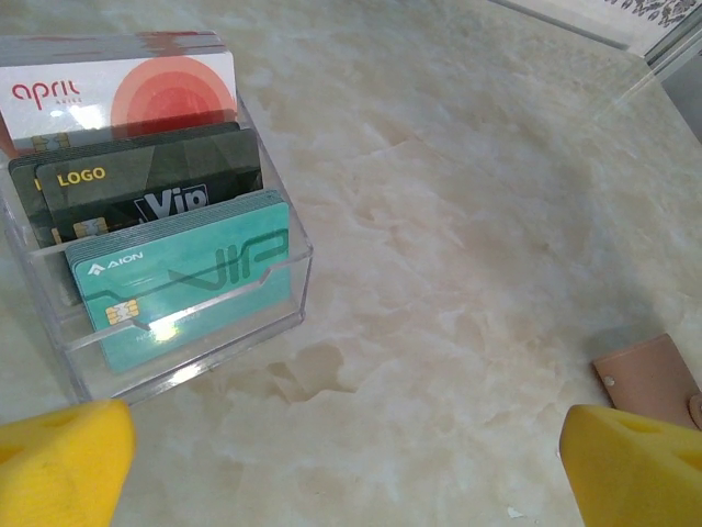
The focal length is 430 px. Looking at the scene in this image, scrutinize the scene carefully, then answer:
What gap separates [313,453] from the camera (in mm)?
197

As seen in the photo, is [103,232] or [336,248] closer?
[103,232]

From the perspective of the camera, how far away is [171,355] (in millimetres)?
186

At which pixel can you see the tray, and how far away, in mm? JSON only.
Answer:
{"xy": [274, 318], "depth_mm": 214}

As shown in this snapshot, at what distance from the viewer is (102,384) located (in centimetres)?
17.0

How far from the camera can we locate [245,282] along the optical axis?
0.636 feet

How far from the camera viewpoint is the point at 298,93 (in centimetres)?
30.5

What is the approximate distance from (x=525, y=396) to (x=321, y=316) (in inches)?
5.34

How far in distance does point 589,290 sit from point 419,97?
0.677 feet

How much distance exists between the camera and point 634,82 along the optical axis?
22.79 inches

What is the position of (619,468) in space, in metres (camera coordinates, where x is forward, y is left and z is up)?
(0.076, -0.049, -0.036)

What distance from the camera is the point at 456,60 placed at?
16.34 inches

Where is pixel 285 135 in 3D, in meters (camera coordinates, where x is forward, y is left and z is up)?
(0.282, 0.038, 0.086)

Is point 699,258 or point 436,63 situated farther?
point 699,258

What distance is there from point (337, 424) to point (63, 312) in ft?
0.416

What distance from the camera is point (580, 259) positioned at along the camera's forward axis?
1.132 feet

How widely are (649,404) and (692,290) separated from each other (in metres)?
0.185

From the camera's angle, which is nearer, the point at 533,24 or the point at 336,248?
the point at 336,248
